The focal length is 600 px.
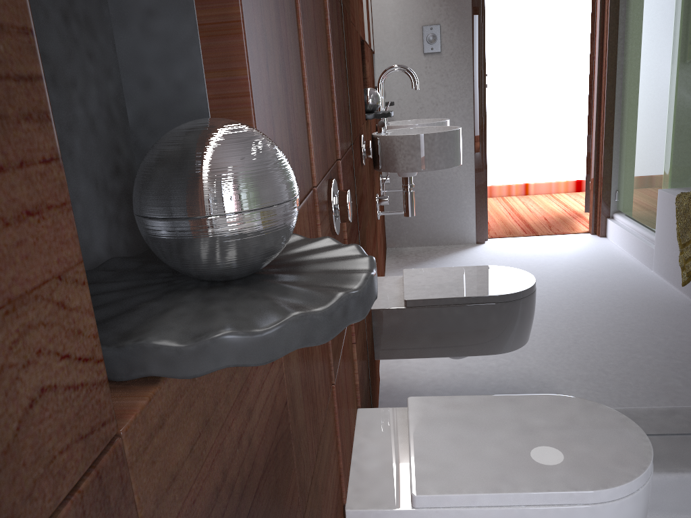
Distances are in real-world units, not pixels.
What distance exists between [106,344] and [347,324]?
127 mm

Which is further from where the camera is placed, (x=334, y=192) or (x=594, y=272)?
(x=594, y=272)

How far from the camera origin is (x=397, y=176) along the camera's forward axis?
4.79 feet

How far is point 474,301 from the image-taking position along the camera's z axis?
154cm

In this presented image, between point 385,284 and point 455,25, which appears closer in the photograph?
point 455,25

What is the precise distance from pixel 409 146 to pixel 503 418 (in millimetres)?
660

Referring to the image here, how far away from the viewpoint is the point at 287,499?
580 mm

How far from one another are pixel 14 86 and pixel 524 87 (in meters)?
1.33

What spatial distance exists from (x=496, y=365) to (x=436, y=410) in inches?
16.2

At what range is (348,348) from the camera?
1189 mm

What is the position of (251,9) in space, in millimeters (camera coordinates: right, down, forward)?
(-85, -225, 540)

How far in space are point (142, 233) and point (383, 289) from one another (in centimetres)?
121

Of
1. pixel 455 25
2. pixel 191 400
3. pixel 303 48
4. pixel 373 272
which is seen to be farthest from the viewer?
pixel 455 25

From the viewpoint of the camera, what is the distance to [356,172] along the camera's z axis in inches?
57.7

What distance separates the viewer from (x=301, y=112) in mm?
793

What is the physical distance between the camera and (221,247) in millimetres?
342

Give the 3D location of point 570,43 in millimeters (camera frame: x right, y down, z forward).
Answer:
(506, -485, 1345)

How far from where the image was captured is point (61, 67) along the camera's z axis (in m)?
0.44

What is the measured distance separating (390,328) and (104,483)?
135 centimetres

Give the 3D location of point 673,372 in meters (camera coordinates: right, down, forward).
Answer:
(0.85, 0.29, 1.55)

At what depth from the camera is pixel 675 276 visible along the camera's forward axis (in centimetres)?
148

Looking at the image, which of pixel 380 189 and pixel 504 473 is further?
pixel 380 189

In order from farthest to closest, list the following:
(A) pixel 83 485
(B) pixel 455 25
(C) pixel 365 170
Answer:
(C) pixel 365 170 → (B) pixel 455 25 → (A) pixel 83 485
